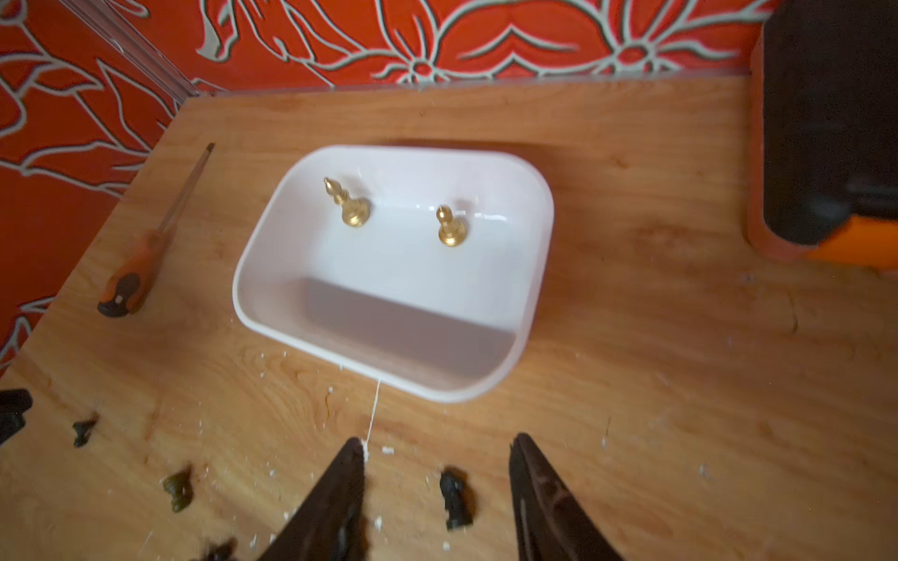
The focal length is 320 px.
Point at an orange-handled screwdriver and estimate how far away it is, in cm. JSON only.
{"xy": [129, 285], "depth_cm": 38.8}
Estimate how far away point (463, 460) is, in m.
0.224
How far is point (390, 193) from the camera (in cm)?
32.3
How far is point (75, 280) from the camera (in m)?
0.474
